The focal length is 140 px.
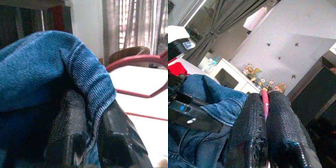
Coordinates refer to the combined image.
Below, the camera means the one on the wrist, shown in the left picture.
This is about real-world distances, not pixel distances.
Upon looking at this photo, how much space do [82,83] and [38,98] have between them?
35 millimetres

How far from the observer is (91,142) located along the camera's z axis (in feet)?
0.244

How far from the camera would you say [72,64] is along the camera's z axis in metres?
0.078

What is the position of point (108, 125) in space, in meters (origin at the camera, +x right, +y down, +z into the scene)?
(0.010, 0.018, 0.061)

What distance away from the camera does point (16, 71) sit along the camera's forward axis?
0.227 feet

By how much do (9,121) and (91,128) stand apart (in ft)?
0.202

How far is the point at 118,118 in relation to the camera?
6.3cm

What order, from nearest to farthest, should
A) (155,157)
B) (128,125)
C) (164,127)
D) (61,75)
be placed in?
(128,125), (61,75), (155,157), (164,127)

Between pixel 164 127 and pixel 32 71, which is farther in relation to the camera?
pixel 164 127

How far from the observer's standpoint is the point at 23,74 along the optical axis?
0.231 feet

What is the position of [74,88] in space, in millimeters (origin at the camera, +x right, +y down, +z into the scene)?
(-5, 3, 83)

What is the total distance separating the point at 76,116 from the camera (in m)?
0.063

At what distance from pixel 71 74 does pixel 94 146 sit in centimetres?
4.3

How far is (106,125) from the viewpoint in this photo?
2.41 inches

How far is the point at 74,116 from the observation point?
0.063 meters

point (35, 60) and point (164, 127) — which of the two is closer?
point (35, 60)
